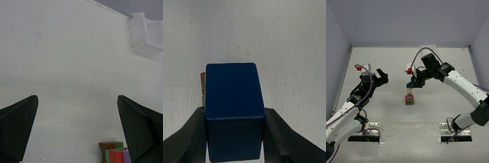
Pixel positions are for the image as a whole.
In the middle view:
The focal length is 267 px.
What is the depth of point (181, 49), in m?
0.377
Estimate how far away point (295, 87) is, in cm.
37.2
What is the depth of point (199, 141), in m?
0.108
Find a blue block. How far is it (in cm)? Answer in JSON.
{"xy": [233, 108], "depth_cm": 13.2}
